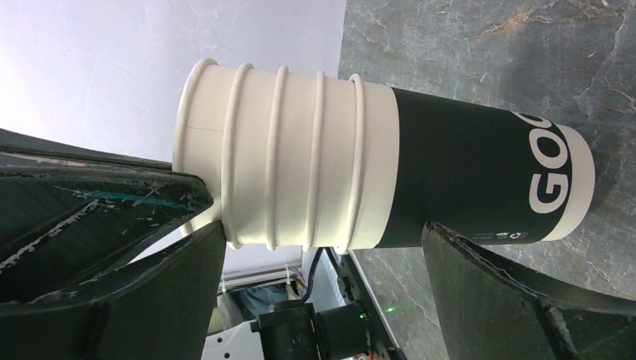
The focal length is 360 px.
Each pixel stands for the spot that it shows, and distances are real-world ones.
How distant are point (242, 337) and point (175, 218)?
0.301 m

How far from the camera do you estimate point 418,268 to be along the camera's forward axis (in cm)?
33.7

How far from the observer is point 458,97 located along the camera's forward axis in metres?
0.260

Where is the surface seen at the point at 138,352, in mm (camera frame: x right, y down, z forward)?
(-41, 39, 81)

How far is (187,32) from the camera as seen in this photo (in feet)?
1.592

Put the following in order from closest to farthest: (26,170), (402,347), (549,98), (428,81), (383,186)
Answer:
(26,170)
(383,186)
(549,98)
(428,81)
(402,347)

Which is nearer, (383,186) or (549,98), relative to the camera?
(383,186)

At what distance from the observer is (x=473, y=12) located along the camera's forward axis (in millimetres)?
236

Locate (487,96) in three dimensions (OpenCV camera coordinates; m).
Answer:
(0.111, -0.054, 0.231)

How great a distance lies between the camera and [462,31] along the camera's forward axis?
0.813ft

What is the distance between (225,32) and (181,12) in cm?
5.9

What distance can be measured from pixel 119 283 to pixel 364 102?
10.2 centimetres

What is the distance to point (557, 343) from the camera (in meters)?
0.061

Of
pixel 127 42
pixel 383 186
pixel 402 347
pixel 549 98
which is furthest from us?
pixel 127 42

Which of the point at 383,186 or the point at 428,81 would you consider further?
the point at 428,81

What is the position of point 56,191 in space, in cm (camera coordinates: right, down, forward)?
(-8.3, 0.4, 11.5)

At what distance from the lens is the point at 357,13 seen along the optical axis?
16.03 inches

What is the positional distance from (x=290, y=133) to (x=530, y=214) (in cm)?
11.0

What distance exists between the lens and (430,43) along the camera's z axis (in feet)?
0.935

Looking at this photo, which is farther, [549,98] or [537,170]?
[549,98]

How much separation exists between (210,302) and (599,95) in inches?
7.64

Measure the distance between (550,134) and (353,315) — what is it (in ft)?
1.134

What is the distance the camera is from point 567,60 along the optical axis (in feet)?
0.584
